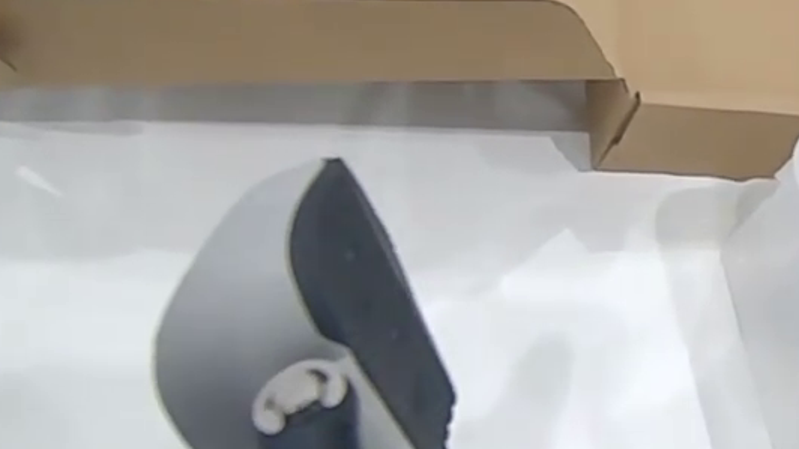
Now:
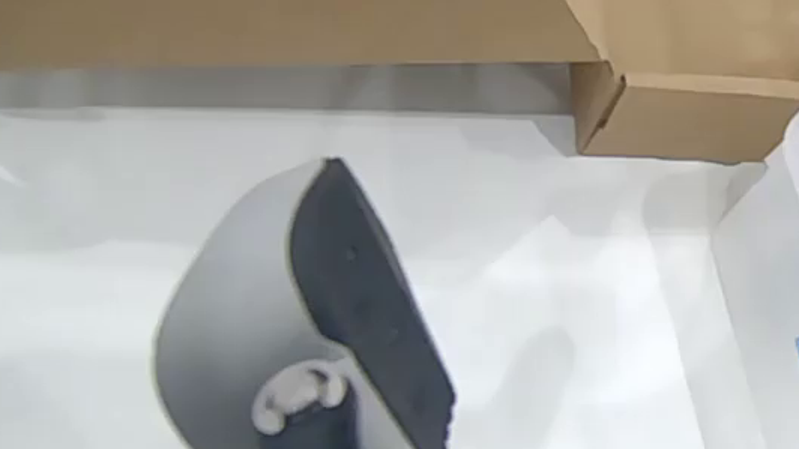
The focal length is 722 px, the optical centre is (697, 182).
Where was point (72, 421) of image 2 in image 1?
[103, 422]
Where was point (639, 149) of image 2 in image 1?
[652, 165]
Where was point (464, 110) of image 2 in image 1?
[483, 125]
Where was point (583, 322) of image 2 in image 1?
[596, 333]
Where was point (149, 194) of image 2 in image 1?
[180, 204]
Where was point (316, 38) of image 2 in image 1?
[343, 55]
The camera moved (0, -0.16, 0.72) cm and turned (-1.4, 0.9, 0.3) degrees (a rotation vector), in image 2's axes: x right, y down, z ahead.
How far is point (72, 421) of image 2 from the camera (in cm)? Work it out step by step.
Same point in image 1: (103, 422)
Lens distortion: too large to triangulate
Depth: about 21.0 cm
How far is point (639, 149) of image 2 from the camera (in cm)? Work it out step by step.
Same point in image 1: (652, 165)
Lens distortion: small
Without the rotation = (652, 165) rotated by (1.4, -0.9, -0.3) degrees = (640, 148)
Parallax in x = 640 - 639 = 1 px, too small to triangulate
Depth: about 32.1 cm
